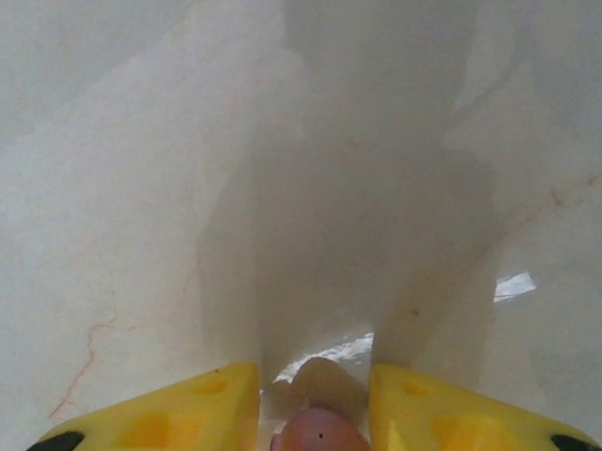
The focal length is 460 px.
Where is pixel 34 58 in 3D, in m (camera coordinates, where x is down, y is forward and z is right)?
(-0.028, 0.074, -0.044)

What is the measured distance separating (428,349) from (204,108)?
61mm

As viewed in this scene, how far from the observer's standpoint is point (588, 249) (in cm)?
7.5

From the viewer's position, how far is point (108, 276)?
3.54 inches

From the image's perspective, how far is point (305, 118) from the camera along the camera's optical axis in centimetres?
7.3

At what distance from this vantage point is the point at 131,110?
7.6 centimetres

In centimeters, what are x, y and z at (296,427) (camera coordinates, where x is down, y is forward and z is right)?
(3.9, 8.7, -0.1)

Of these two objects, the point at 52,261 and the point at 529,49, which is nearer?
the point at 529,49

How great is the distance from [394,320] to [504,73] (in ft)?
0.153

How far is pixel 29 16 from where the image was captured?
7.2cm

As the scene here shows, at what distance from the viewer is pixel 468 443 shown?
7.2 centimetres

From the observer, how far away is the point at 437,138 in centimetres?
7.1

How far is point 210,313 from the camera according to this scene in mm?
90

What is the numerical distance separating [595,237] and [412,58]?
4.3 cm

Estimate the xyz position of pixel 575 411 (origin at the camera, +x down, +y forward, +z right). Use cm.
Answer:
(3.7, 8.8, 5.4)

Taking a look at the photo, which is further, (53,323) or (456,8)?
(53,323)

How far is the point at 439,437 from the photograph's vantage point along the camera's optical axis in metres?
0.071

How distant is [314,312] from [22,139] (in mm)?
61

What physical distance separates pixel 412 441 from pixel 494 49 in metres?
0.057

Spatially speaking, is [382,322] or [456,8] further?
[382,322]
